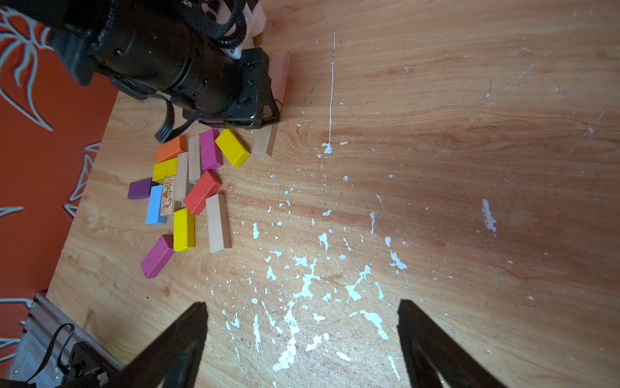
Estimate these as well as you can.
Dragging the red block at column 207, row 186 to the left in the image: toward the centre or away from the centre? away from the centre
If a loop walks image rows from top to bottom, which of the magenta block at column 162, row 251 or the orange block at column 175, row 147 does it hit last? the magenta block
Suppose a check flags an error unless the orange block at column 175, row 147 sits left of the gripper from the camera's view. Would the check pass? yes
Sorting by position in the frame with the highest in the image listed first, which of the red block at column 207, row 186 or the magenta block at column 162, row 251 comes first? the red block
